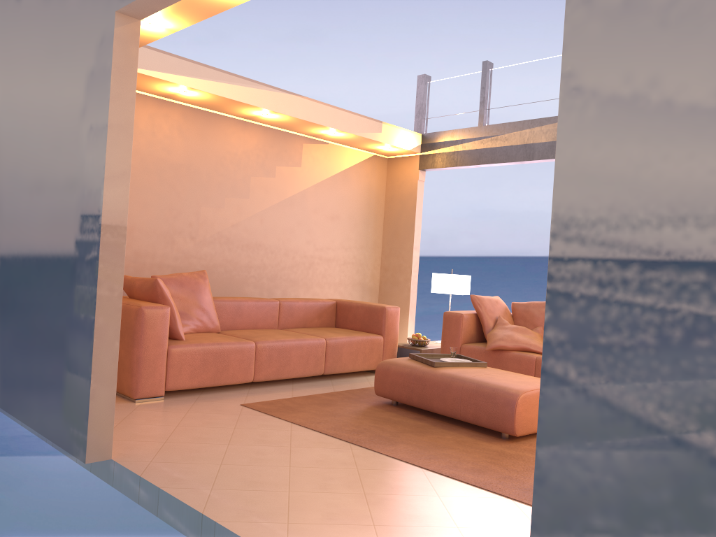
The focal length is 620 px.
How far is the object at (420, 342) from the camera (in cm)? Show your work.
Edge pixels: (406, 338), (430, 341)
Physical span ≈ 24.0 cm
Span in the image = sqrt((430 - 406)^2 + (341 - 338)^2) = 24 px
Distance from the camera = focal length * physical span / span in the image = 620 * 24.0 / 24 = 620.0 cm
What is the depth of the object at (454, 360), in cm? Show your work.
Edge pixels: (440, 360), (471, 360)
Physical span ≈ 23.5 cm
Span in the image = 471 - 440 = 31 px
Distance from the camera = focal length * physical span / span in the image = 620 * 23.5 / 31 = 470.0 cm
